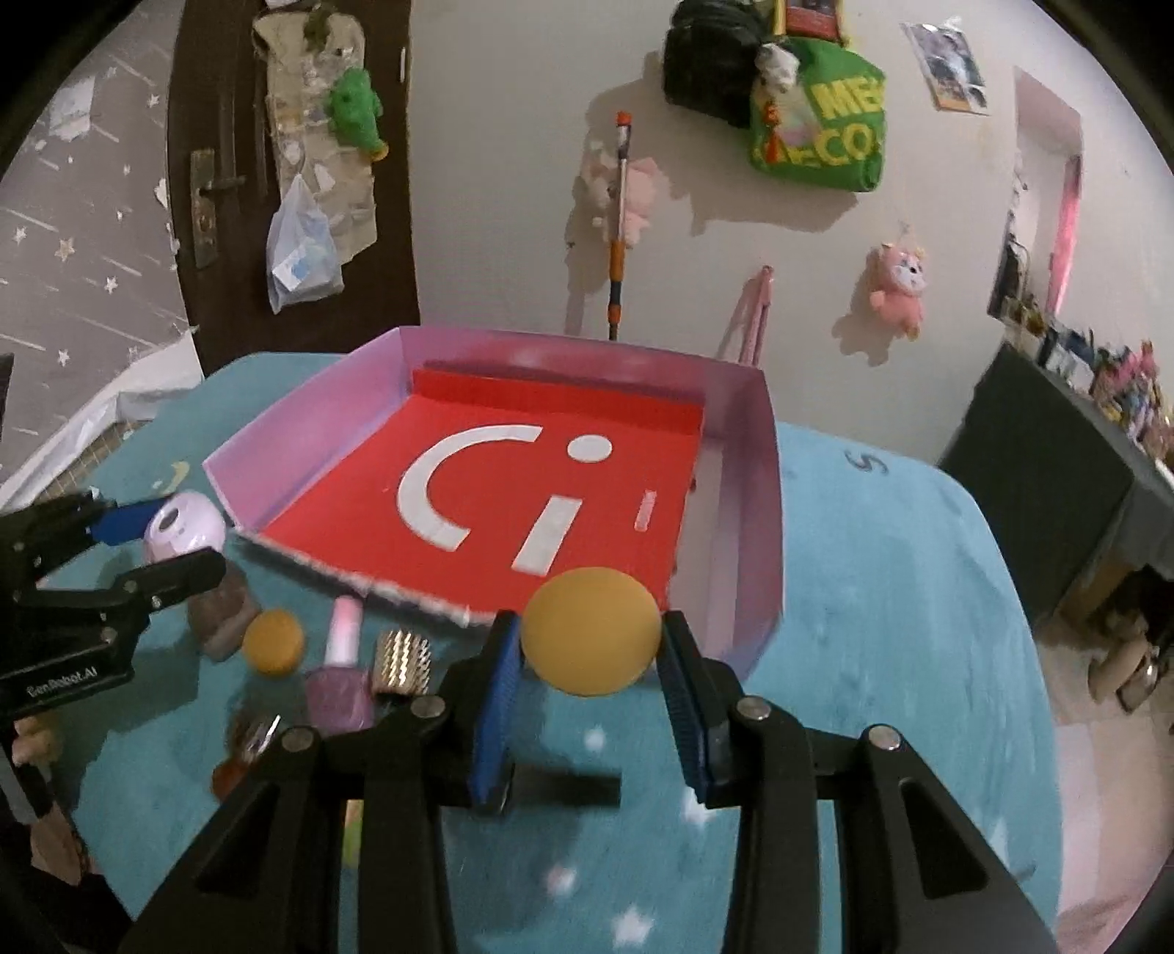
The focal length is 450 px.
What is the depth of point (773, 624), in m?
0.143
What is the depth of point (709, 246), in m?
1.001
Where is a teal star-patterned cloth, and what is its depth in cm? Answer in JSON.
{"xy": [902, 624], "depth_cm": 21.3}
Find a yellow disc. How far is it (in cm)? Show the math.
Position in the image: (593, 621)
Endpoints: (591, 567), (591, 696)
Apparent size = 696 - 567 = 129 px
True size ≈ 3.6 cm
Depth = focal length · true size / apparent size = 450 · 3.6 / 129 = 12.6 cm
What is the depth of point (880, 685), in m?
0.186
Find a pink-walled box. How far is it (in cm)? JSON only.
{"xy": [727, 584], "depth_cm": 24.0}
